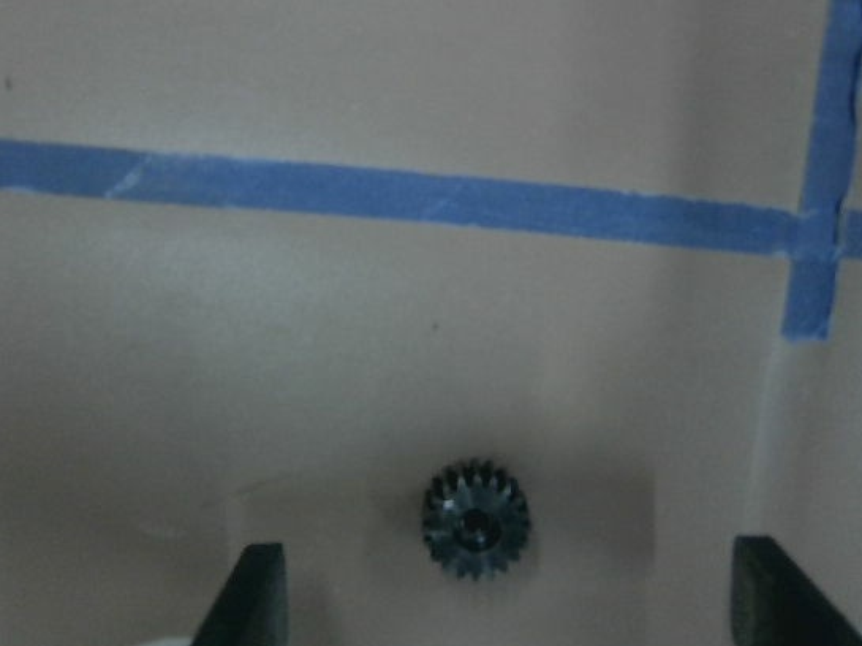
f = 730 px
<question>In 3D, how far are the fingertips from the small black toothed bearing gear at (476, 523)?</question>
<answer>0.016 meters.</answer>
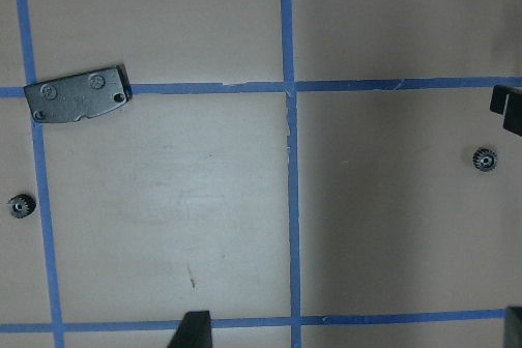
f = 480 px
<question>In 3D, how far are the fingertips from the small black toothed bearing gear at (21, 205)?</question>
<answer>0.422 meters.</answer>
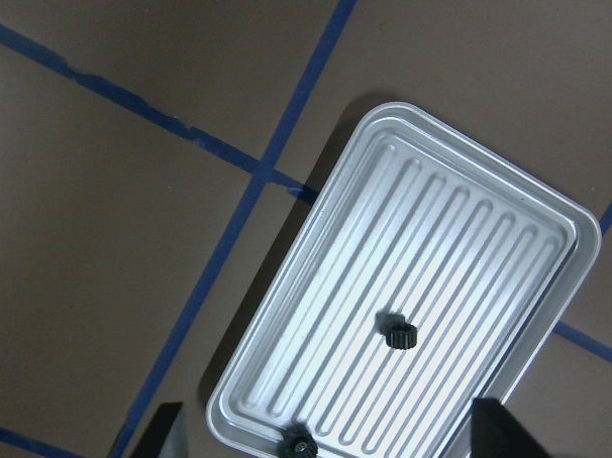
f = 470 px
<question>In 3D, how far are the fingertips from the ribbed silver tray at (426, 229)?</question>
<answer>0.195 meters.</answer>
